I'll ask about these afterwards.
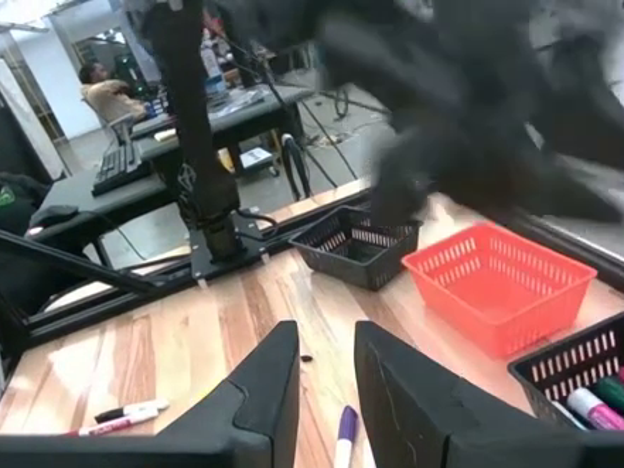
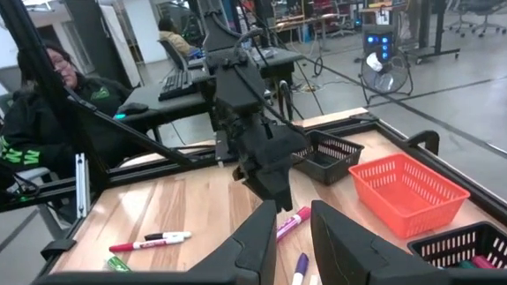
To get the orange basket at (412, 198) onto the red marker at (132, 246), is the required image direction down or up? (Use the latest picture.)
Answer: Down
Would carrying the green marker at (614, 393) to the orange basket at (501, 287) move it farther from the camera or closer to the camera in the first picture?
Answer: Farther
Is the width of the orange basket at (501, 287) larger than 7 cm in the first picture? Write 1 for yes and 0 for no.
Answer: 1
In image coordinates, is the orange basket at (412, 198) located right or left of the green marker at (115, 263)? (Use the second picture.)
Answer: Right
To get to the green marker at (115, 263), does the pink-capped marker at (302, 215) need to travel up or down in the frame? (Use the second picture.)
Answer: Down
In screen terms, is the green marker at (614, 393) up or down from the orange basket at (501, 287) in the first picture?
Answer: Down
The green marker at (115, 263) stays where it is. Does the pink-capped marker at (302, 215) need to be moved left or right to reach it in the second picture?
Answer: Left
